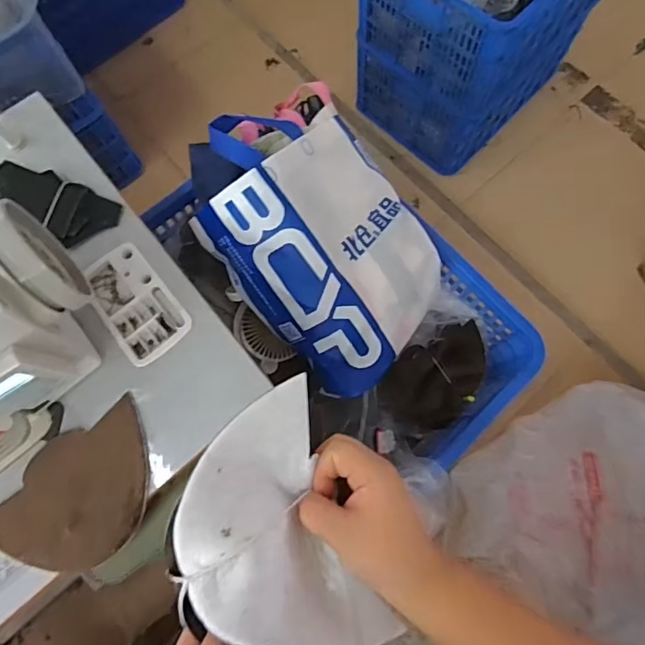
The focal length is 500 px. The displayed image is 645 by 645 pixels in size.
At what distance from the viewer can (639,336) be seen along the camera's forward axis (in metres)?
1.493

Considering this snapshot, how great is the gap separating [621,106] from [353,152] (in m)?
1.199

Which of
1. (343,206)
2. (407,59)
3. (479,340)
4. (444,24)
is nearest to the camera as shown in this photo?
(343,206)

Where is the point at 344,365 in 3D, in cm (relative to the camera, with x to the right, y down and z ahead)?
(3.1, 5.5, 70.3)

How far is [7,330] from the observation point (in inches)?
16.01

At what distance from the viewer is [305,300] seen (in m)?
0.666

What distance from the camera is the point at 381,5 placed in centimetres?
105.6

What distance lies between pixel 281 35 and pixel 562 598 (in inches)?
82.70

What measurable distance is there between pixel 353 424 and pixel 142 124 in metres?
1.162

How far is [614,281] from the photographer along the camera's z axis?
4.939 ft

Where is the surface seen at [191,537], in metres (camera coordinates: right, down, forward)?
(-0.085, 0.138, 0.353)

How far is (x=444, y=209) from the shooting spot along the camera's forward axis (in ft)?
4.653

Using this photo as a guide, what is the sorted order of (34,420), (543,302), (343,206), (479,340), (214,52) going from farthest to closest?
(214,52) → (543,302) → (479,340) → (343,206) → (34,420)

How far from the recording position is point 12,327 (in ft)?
1.342

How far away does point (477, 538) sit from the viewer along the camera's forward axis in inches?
46.40

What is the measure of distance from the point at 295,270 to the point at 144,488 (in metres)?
0.299

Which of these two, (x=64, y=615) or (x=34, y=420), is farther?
(x=64, y=615)

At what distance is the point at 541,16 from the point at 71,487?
117.7cm

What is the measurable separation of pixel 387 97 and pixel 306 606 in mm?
1274

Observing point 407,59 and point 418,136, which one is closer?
point 407,59

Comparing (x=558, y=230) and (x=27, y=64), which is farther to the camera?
(x=558, y=230)

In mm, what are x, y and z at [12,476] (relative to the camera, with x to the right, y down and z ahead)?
(-338, 163, 580)

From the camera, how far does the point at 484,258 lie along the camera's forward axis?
4.574 ft
